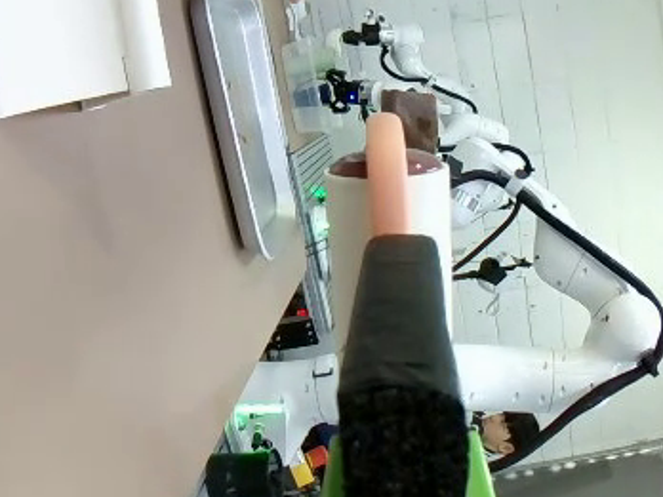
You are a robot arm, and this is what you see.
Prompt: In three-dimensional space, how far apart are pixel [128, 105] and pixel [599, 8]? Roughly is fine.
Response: 363 centimeters

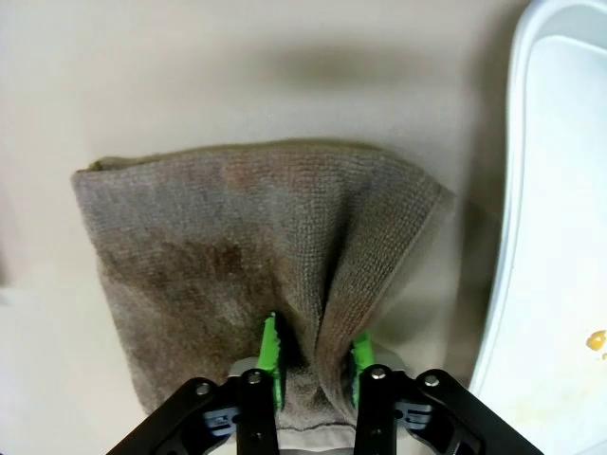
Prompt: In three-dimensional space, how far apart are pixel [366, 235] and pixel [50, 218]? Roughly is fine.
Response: 16 centimeters

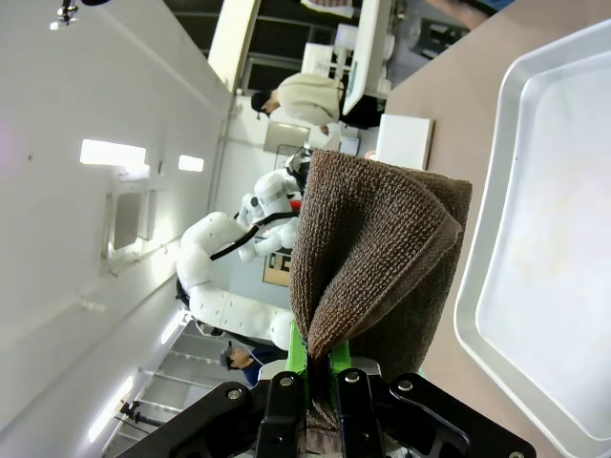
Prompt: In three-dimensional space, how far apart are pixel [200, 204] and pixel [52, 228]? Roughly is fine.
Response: 330 centimeters

